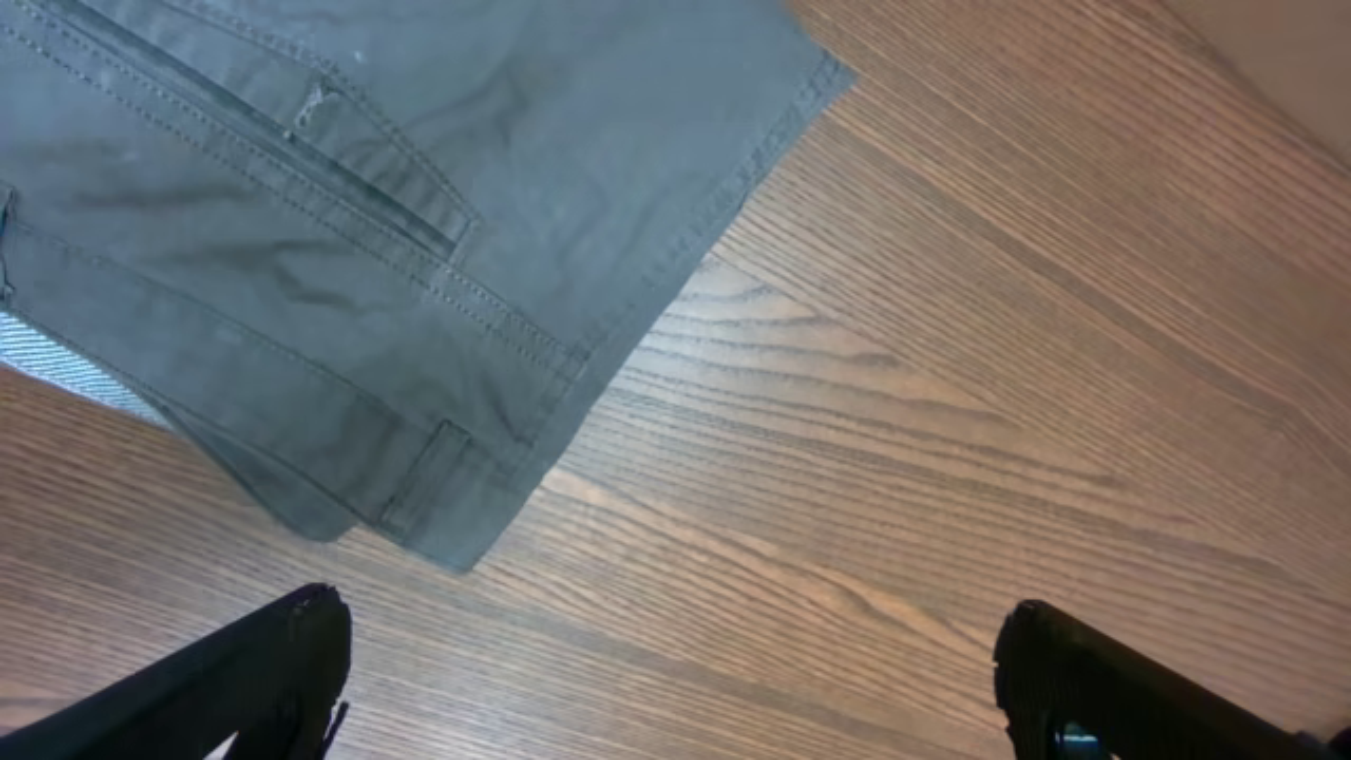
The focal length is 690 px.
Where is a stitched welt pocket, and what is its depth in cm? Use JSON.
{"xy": [264, 115], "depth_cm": 21.8}
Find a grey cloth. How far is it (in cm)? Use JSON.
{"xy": [372, 207], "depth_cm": 23.0}
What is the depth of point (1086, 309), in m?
0.40
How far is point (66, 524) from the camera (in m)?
0.27
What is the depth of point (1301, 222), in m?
0.45
